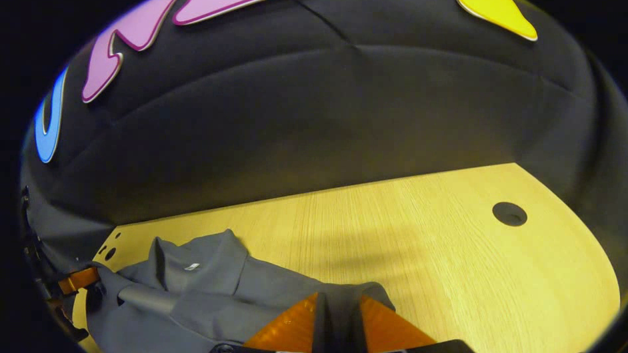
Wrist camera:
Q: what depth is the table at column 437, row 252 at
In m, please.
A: I'd estimate 0.173 m.
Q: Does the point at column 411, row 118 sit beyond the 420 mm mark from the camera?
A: no
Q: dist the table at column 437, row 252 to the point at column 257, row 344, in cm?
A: Estimated: 18.5 cm.
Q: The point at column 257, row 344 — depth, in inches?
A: Maybe 2.5 in.
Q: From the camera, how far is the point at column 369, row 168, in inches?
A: About 11.7 in from the camera.
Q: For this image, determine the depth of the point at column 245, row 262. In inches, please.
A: Its depth is about 9.0 in.
